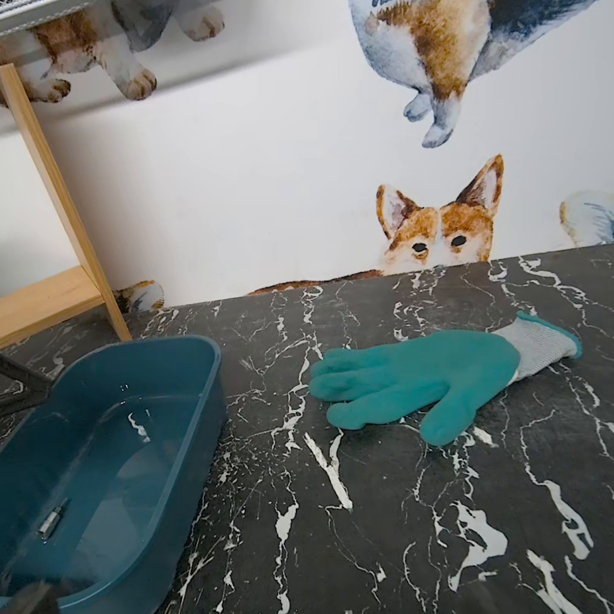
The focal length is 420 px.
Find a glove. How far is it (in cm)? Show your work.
Position in the image: (451, 368)
Endpoints: (329, 408), (546, 366)
Size in the image = sqrt((546 - 329)^2 + (408 - 366)^2) = 221 px
True size: about 18.8 cm
Depth = focal length * true size / size in the image = 420 * 18.8 / 221 = 35.7 cm
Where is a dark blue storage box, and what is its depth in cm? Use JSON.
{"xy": [111, 449], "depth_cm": 40.8}
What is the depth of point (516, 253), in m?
0.55
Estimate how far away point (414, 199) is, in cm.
53.7
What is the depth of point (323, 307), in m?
0.53
